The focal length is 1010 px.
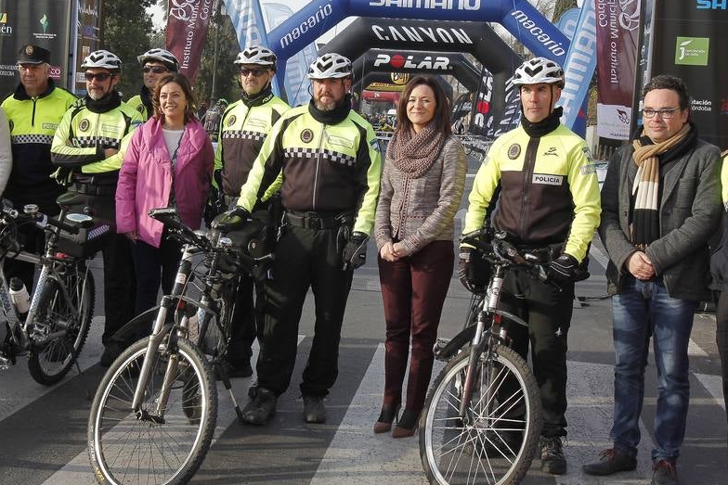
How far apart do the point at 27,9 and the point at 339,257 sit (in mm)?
6565

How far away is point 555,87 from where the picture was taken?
5265mm

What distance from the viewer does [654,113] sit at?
5047 mm

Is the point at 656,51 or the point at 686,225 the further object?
the point at 656,51

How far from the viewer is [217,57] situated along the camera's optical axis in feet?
217

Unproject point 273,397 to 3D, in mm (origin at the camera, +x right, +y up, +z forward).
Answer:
(-531, -906, 5947)

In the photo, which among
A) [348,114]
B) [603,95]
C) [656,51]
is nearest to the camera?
[348,114]

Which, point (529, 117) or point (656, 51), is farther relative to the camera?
point (656, 51)

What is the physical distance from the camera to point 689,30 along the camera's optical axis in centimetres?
978

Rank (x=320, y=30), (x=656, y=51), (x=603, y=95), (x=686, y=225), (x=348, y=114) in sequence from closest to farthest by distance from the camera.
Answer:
(x=686, y=225) → (x=348, y=114) → (x=656, y=51) → (x=603, y=95) → (x=320, y=30)

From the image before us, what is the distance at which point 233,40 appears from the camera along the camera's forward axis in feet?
252

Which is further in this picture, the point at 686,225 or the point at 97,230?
the point at 97,230

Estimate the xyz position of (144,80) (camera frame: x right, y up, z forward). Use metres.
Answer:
(-1.51, 1.11, 6.85)

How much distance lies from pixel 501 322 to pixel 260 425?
164 centimetres

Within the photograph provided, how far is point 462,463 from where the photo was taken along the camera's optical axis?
522cm

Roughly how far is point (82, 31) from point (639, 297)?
7.96 m

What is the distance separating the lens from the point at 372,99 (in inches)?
2869

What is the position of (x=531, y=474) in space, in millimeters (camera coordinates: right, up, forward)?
(859, -1192, 5312)

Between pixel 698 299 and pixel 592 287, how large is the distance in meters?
6.50

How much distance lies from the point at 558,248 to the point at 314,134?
60.4 inches

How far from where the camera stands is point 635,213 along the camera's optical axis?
5.19 metres

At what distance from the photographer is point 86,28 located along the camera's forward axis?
1137cm

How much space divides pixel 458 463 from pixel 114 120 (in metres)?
3.39
